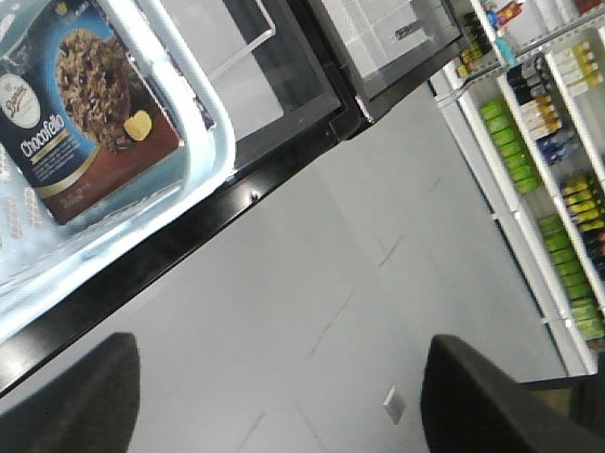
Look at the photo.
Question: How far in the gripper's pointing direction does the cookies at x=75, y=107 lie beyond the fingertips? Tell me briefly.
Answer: 27.4 cm in the pointing direction.

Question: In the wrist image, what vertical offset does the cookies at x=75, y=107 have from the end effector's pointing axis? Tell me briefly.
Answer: You need 1.8 cm up.

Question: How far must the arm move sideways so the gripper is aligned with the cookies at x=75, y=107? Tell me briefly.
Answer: About 14.1 cm to the left.

